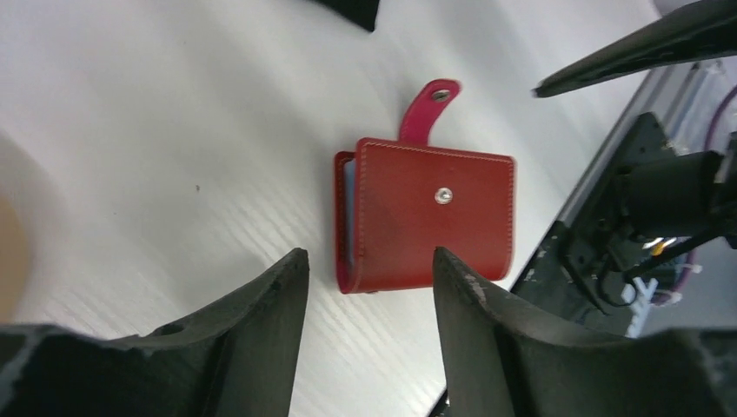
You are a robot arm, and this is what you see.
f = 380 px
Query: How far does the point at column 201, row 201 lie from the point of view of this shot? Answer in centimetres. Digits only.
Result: 16.8
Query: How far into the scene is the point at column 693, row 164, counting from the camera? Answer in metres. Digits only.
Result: 0.264
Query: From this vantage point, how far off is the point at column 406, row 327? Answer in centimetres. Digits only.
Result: 21.1
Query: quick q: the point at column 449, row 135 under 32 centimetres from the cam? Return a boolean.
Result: True
